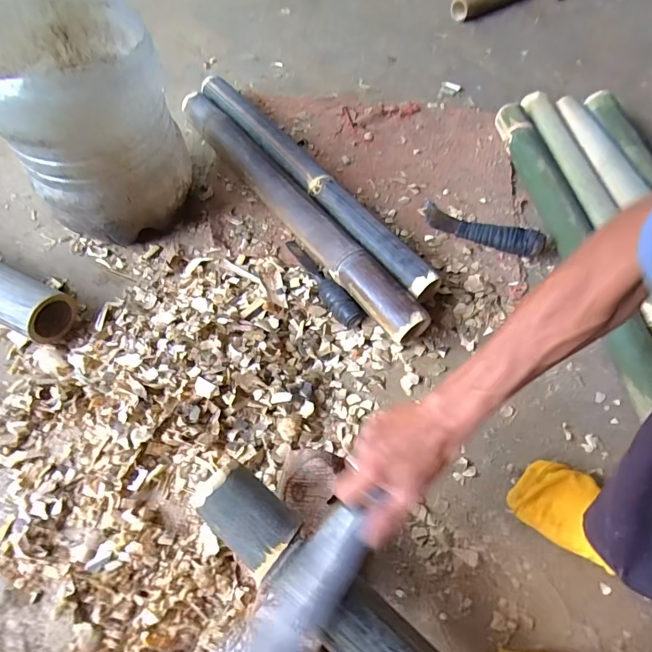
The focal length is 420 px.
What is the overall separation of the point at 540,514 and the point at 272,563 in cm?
31.3

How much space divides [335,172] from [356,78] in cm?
30.9

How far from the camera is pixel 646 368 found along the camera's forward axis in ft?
1.749

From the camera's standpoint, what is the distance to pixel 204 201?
747 millimetres

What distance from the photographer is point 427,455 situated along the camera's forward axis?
36.9 centimetres

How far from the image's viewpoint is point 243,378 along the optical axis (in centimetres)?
55.0

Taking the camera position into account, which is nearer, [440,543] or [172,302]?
[440,543]

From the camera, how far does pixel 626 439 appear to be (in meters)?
0.549

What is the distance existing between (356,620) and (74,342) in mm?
513

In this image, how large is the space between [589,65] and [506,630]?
3.497ft

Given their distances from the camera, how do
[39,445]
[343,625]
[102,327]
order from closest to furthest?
[343,625] < [39,445] < [102,327]

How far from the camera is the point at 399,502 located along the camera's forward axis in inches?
14.60

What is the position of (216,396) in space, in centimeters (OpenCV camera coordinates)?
(-13.9, 9.0, 53.9)

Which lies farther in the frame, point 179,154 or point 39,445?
point 179,154

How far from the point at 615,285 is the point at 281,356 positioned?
1.311 feet

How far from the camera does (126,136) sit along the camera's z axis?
56.2 cm

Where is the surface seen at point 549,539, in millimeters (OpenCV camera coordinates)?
(256, 244, 485)

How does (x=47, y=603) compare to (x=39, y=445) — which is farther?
(x=39, y=445)

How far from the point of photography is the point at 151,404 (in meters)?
0.537

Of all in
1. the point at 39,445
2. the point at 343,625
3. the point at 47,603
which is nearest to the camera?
the point at 343,625

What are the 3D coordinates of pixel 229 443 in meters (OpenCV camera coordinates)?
(-0.120, 0.146, 0.528)

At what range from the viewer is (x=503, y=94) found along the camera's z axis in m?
0.916

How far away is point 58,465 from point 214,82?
2.436 feet
